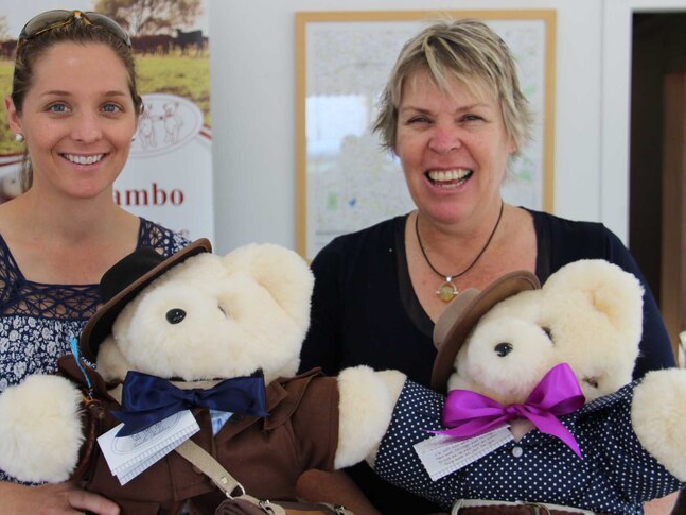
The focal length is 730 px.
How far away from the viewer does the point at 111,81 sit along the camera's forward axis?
3.88 ft

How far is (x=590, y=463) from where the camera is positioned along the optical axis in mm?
958

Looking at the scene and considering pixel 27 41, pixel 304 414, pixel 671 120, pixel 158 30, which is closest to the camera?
pixel 304 414

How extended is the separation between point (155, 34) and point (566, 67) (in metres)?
1.40

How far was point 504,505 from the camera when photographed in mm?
961

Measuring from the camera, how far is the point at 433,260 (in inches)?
54.3

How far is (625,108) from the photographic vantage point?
2582 mm

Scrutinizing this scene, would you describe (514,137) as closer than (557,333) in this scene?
No

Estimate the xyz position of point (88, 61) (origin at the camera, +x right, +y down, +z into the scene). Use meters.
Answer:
(-0.42, -0.32, 1.17)

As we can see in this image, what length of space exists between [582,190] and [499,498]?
1861mm

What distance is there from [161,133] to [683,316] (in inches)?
154

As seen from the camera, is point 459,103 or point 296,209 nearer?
point 459,103

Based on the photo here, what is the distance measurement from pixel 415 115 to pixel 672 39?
4.42m

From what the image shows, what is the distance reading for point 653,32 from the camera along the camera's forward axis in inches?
208

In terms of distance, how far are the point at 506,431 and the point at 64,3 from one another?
80.0 inches

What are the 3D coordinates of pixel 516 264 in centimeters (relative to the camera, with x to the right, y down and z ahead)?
(31, 1, 133)

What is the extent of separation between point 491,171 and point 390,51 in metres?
1.37

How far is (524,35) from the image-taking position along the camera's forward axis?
2540 mm

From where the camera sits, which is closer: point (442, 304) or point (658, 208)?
point (442, 304)

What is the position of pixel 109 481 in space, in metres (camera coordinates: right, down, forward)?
(-0.30, 0.28, 0.91)

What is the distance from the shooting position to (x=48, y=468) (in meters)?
0.88

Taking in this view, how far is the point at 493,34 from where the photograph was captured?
4.27 feet

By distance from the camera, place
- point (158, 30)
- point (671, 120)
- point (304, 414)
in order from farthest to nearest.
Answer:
point (671, 120)
point (158, 30)
point (304, 414)
